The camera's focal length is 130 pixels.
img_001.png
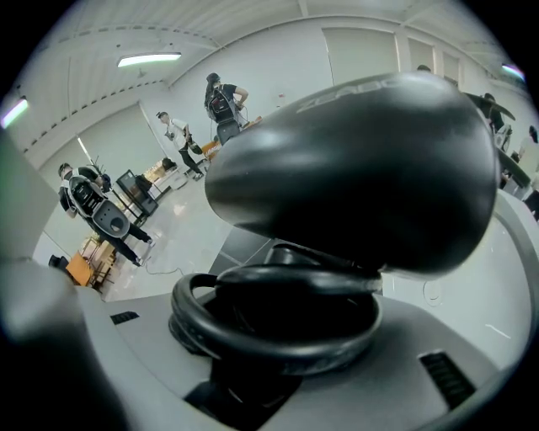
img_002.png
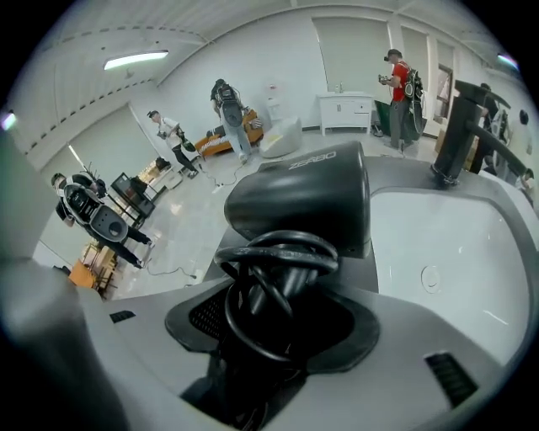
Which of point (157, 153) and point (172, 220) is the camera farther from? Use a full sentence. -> Comparing how far point (157, 153) and point (172, 220) are from the camera, the farther is point (157, 153).
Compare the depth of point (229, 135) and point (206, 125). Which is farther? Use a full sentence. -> Of point (229, 135) and point (206, 125), the camera is farther from point (206, 125).
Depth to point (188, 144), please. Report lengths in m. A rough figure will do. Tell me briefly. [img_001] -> Point (188, 144) appears at a camera distance of 2.4 m.
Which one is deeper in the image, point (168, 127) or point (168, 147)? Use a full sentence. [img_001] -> Comparing point (168, 127) and point (168, 147), the more distant object is point (168, 147).
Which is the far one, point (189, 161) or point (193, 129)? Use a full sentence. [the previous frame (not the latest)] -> Looking at point (189, 161) and point (193, 129), the one further back is point (193, 129).
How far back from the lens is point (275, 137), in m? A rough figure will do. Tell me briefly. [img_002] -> Point (275, 137) has a depth from the camera of 1.9 m.
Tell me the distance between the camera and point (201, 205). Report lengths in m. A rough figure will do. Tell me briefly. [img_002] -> The camera depth at point (201, 205) is 1.8 m.
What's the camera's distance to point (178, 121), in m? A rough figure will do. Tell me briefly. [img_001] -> From the lens, point (178, 121) is about 2.0 m away.
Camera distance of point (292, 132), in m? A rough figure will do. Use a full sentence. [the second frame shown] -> From where the picture was taken, point (292, 132) is about 1.7 m away.
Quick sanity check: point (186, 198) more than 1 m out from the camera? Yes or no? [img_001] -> yes
